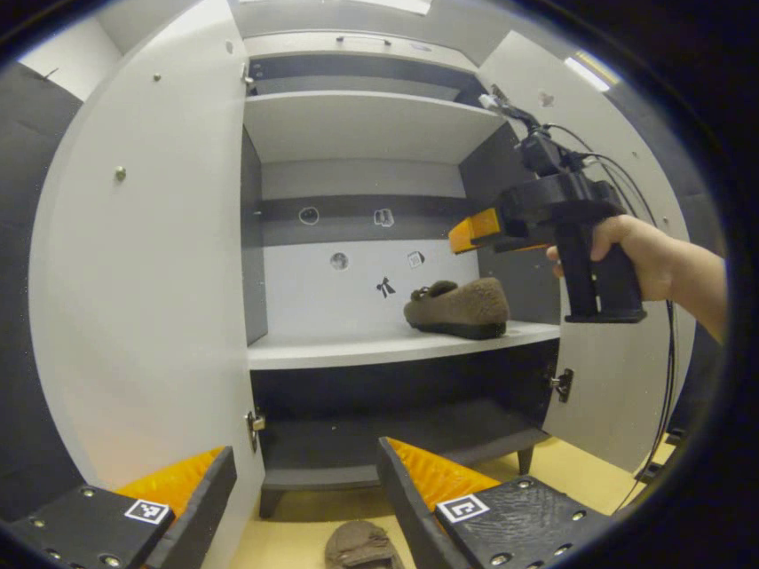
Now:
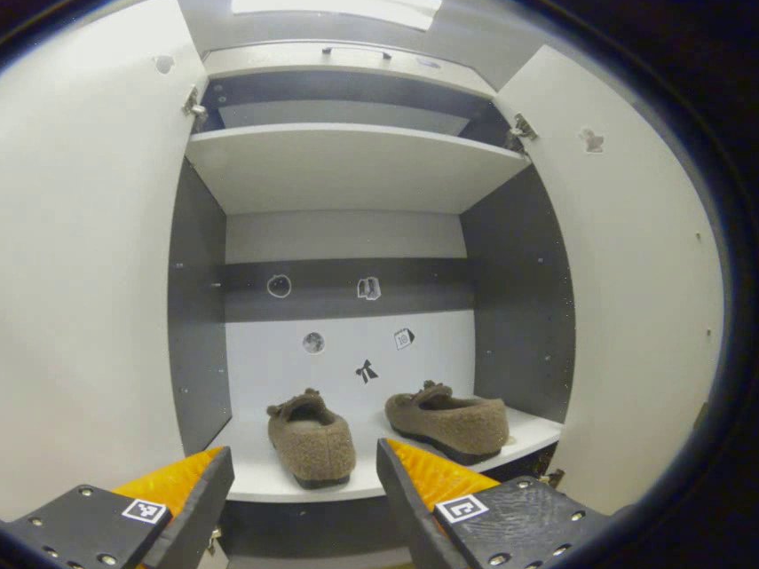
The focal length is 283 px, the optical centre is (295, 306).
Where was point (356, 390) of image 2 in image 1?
[377, 302]
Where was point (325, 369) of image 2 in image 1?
[350, 284]
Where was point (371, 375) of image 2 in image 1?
[390, 291]
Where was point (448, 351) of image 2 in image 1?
[454, 270]
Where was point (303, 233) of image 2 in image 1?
[328, 176]
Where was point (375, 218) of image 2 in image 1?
[386, 165]
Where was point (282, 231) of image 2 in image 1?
[312, 175]
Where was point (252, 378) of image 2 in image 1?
[288, 291]
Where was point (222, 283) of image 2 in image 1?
[262, 212]
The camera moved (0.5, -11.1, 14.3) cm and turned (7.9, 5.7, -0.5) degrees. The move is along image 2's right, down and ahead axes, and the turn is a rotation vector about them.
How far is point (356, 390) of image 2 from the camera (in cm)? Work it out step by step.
Match in image 1: (377, 302)
Lens distortion: too large to triangulate
Depth ≈ 54.2 cm
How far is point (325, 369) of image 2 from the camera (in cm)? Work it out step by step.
Match in image 1: (350, 284)
Lens distortion: too large to triangulate
Depth ≈ 54.1 cm
